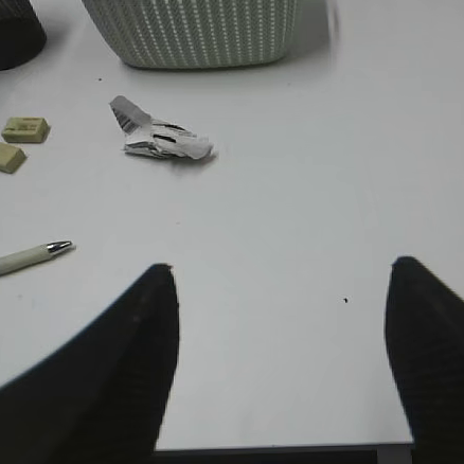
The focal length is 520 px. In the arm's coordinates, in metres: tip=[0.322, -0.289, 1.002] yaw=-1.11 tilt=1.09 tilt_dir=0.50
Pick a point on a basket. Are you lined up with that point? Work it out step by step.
Basket: pixel (164, 11)
Going straight down, the gripper lands: below the picture
Offset right in the picture ≈ -0.106 m
Offset up in the picture ≈ 0.343 m
Picture right, in the arm's axes = (cos(yaw), sin(yaw)) = (cos(-1.11), sin(-1.11)) = (0.445, -0.896)
Picture up, in the arm's axes = (-sin(yaw), cos(yaw)) = (0.896, 0.445)
Move = offset right × picture right + offset up × picture up = -0.106 × (0.445, -0.896) + 0.343 × (0.896, 0.445) = (0.260, 0.248) m
New position = tip + move = (0.322, -0.289) + (0.260, 0.248) = (0.582, -0.041) m
Length of the move = √(0.260² + 0.248²) = 0.359 m
Lined up (within 0.02 m)? 0.359 ≥ 0.02, so no
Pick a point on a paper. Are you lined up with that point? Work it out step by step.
Paper: pixel (155, 138)
Going straight down, the gripper lands: below the picture
Offset right in the picture ≈ -0.117 m
Offset up in the picture ≈ 0.249 m
Picture right, in the arm's axes = (cos(yaw), sin(yaw)) = (cos(-1.11), sin(-1.11)) = (0.445, -0.896)
Picture up, in the arm's axes = (-sin(yaw), cos(yaw)) = (0.896, 0.445)
Move = offset right × picture right + offset up × picture up = -0.117 × (0.445, -0.896) + 0.249 × (0.896, 0.445) = (0.171, 0.216) m
New position = tip + move = (0.322, -0.289) + (0.171, 0.216) = (0.493, -0.073) m
Length of the move = √(0.171² + 0.216²) = 0.275 m
Lined up (within 0.02 m)? 0.275 ≥ 0.02, so no
